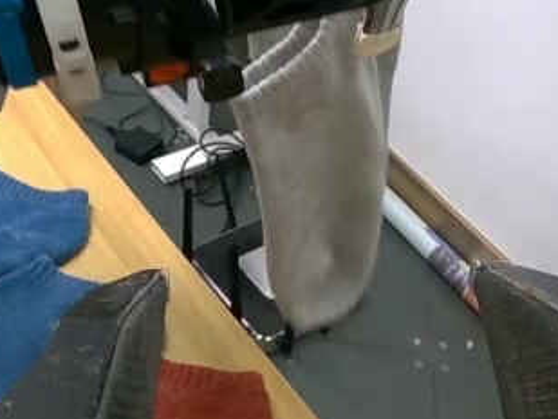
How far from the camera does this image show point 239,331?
373mm

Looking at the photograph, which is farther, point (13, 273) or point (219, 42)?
point (13, 273)

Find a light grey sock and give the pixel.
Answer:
(318, 195)

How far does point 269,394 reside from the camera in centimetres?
34.4

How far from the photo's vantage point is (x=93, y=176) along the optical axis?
45.5cm

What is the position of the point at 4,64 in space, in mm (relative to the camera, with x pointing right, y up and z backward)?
(-80, 42, -203)

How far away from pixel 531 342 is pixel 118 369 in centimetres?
4.8

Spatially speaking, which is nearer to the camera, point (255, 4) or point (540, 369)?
point (540, 369)

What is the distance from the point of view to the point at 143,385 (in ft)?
0.273

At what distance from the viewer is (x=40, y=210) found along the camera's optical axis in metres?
0.418

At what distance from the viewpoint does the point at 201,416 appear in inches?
12.79

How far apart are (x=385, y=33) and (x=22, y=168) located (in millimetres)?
267

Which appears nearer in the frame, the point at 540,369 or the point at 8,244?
the point at 540,369

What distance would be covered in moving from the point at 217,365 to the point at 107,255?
102 mm

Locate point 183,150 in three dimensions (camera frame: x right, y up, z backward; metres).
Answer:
(-0.191, 0.118, -1.409)

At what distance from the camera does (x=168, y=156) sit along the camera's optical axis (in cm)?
139.6

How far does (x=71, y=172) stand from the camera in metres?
0.454

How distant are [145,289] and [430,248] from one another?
1.249 m
